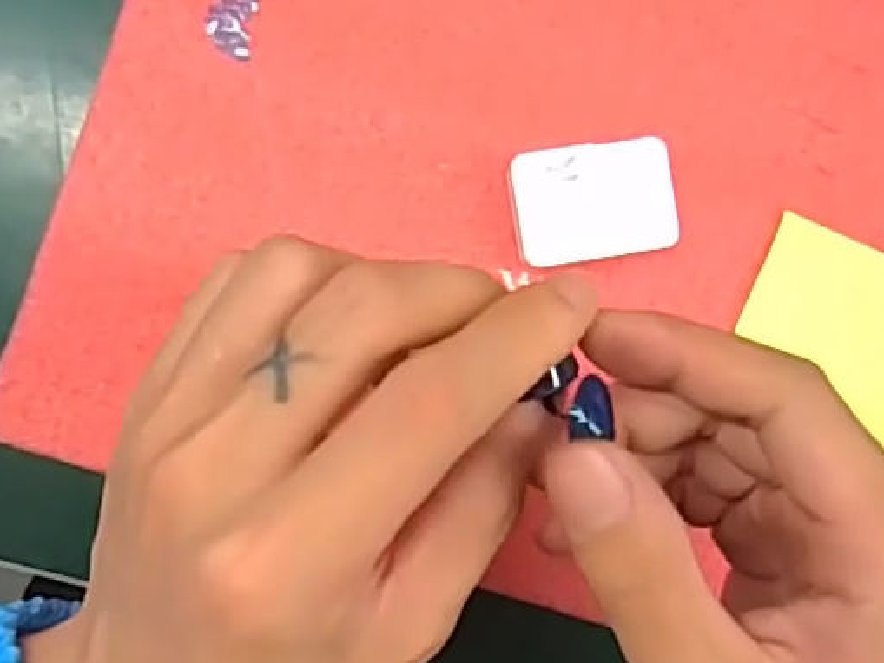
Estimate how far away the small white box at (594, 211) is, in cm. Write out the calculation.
Edge pixels: (514, 214), (674, 189)
Real size ~ 5.1 cm
Size in the image = sqrt((674 - 514)**2 + (214 - 189)**2) = 162 px
Focal length ~ 1040 px
Depth = focal length * real size / size in the image = 1040 * 5.1 / 162 = 32.7 cm
